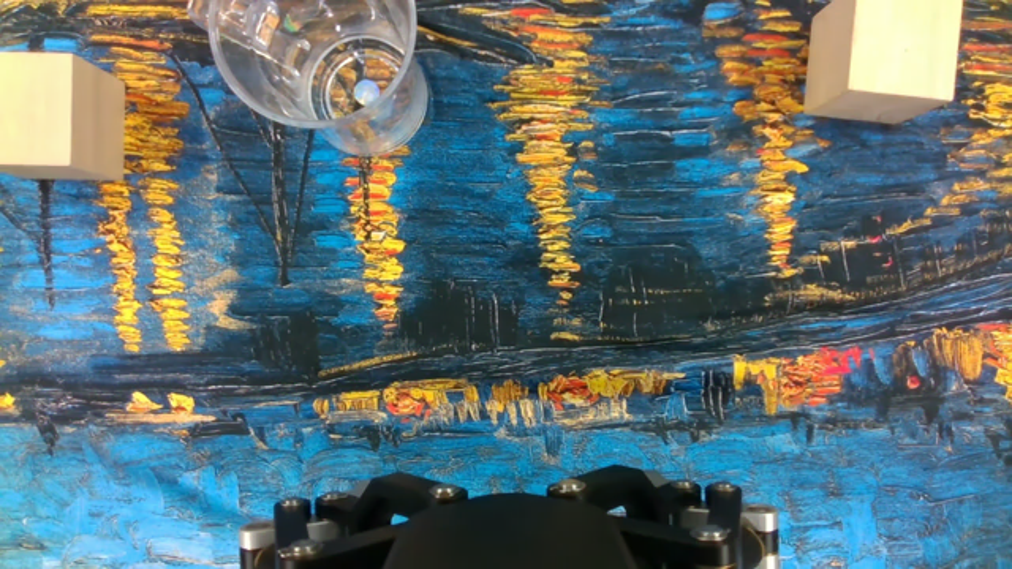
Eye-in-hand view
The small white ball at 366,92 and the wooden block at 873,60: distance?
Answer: around 29.0 cm
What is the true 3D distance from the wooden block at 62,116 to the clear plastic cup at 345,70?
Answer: around 15.5 cm
